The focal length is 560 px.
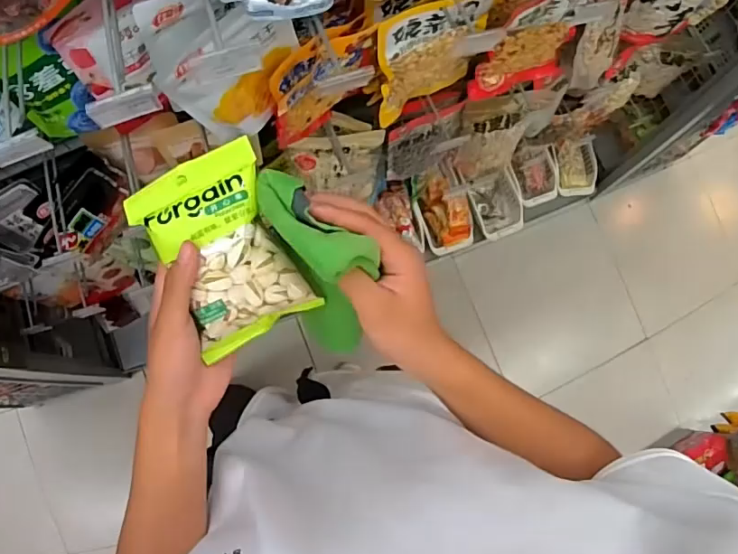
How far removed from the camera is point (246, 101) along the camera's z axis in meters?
0.596

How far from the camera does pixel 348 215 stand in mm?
390

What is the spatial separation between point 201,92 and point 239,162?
19.3 cm

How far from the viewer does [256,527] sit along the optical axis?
31.6 centimetres

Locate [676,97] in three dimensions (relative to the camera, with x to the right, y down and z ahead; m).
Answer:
(0.798, -0.443, 1.226)

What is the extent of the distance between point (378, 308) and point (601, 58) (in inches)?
26.01

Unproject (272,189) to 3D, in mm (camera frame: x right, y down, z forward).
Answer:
(-68, -60, 384)

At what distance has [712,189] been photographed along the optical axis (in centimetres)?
177.8

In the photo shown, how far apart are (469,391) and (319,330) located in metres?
0.127

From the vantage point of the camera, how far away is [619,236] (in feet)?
5.495

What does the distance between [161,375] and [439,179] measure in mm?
1117

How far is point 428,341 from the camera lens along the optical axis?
406 mm

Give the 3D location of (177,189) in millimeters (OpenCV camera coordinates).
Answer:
(-139, -60, 381)

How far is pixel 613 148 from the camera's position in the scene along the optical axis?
5.148ft

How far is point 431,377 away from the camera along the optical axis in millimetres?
411

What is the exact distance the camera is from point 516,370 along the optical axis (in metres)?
1.569

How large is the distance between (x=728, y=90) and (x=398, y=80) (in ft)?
2.668
